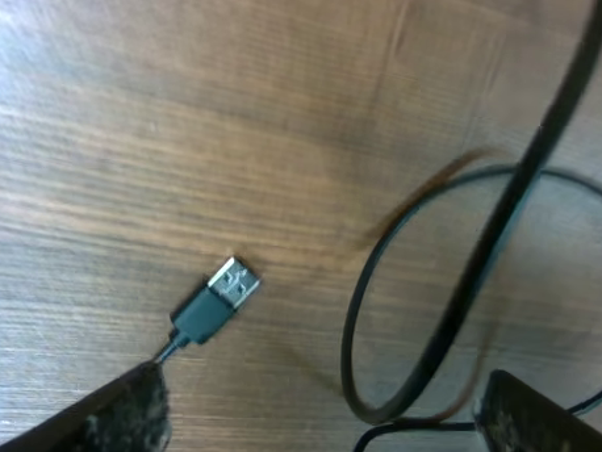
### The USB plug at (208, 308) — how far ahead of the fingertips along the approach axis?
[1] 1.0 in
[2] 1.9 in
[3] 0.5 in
[2]

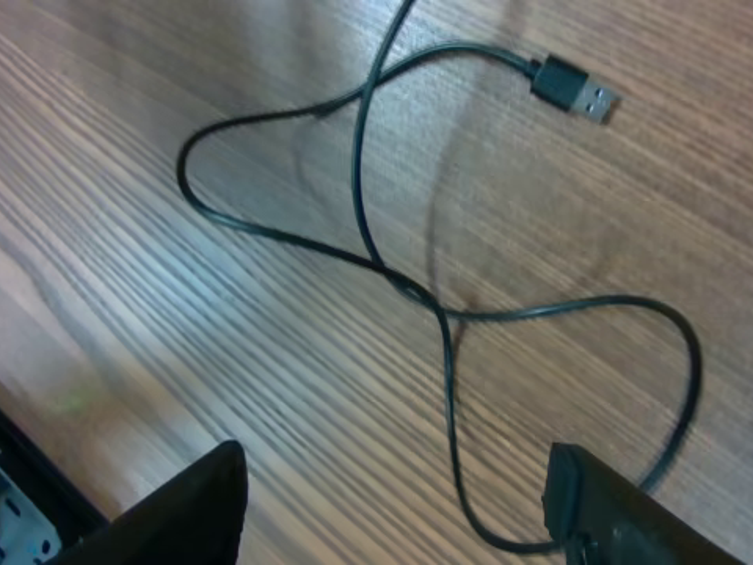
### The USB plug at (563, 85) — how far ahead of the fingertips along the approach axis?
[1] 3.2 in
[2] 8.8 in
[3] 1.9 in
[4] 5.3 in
[4]

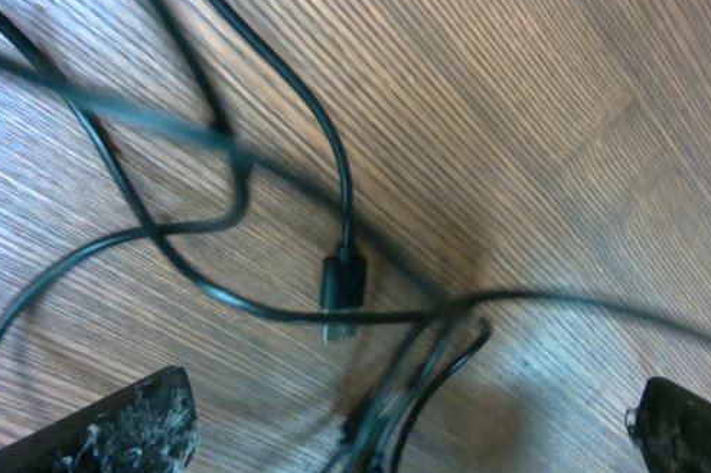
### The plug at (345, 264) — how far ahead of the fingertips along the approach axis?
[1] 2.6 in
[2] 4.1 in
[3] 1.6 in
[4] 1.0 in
[1]

